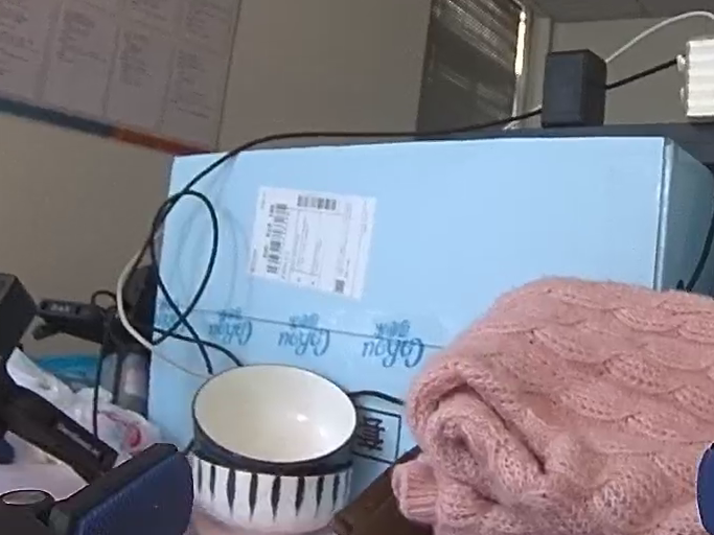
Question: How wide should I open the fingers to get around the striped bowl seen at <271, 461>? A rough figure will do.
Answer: Roughly 11 cm

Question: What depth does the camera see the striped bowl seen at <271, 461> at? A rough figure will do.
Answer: Roughly 49 cm

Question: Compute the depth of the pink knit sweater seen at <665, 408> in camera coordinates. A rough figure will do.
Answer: Roughly 27 cm

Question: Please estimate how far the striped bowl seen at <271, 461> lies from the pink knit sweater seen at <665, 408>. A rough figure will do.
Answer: Roughly 31 cm

